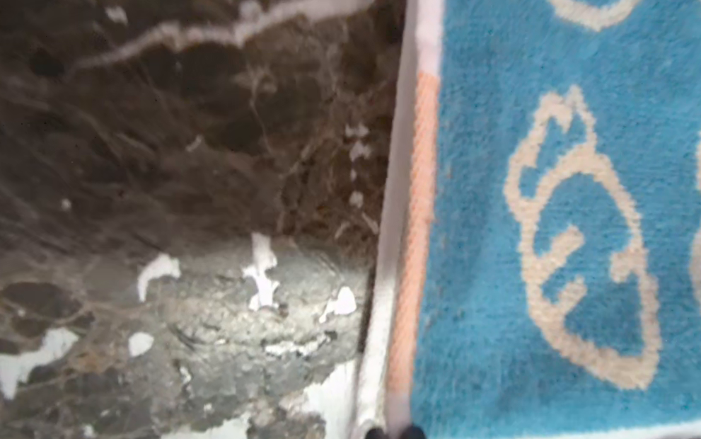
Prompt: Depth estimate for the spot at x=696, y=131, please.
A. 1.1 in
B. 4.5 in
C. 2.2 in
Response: B. 4.5 in

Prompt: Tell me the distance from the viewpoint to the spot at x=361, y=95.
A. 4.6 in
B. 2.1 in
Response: A. 4.6 in

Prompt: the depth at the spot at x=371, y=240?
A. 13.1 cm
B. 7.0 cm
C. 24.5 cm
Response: A. 13.1 cm

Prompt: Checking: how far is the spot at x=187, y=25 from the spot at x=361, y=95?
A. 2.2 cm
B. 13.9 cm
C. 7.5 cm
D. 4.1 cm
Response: D. 4.1 cm

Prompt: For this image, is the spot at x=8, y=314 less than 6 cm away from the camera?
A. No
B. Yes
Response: A. No

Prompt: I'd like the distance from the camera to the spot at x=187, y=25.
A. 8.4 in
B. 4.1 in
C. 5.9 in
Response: B. 4.1 in

